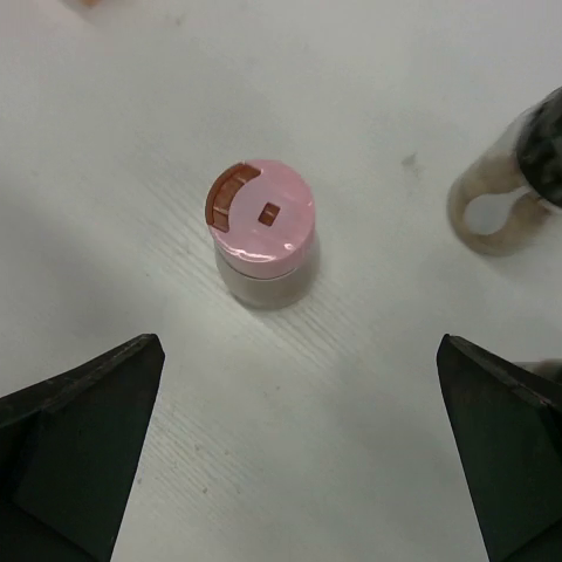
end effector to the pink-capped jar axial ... 62mm
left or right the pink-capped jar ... Left
